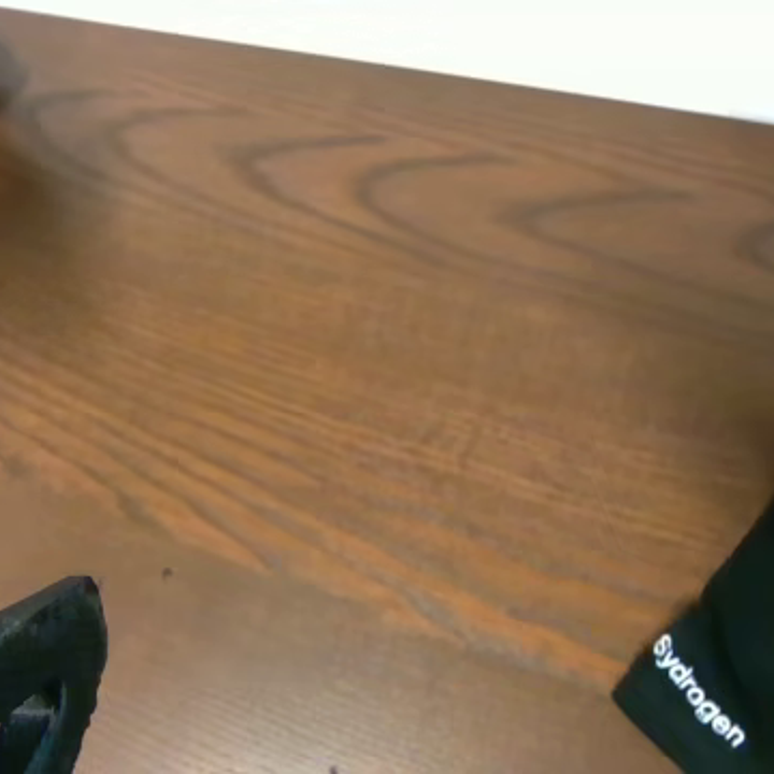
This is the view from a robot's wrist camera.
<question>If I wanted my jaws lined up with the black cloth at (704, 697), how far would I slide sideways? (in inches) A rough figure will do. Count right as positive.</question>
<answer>+4</answer>
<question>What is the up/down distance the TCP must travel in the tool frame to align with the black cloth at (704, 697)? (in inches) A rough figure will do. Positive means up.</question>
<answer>-7</answer>
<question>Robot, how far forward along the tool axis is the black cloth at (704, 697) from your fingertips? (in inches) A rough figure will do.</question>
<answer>6</answer>
